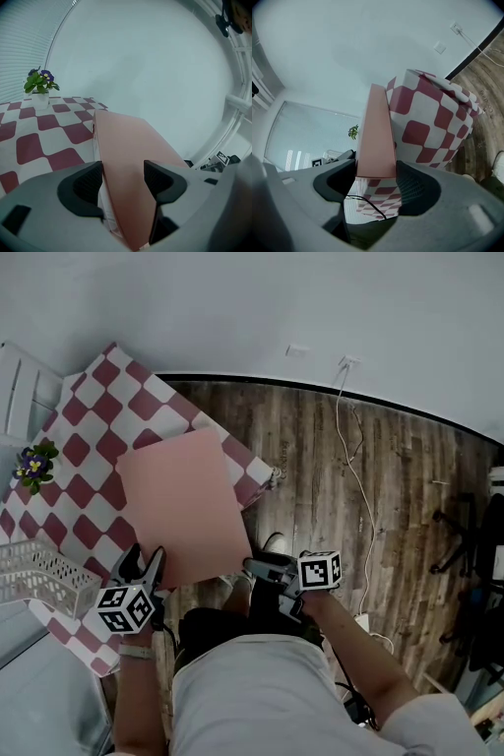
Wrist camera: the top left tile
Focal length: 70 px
The estimated distance from the surface at x=172, y=68 to the surface at x=158, y=72 is 7.2 in.
Between the surface at x=172, y=68 and the surface at x=65, y=68, the lens is nearest to the surface at x=65, y=68.
The range from the camera to the surface at x=67, y=80 is 22.4 in.
Looking at the surface at x=101, y=166 and the surface at x=142, y=90, the camera sits closer to the surface at x=101, y=166.
From where the picture was taken, the surface at x=81, y=73 is about 23.0 in away.
The surface at x=158, y=72 sits 24.6 in from the camera.
Going straight from the surface at x=142, y=90 to the surface at x=67, y=80 covers 31.1 in.
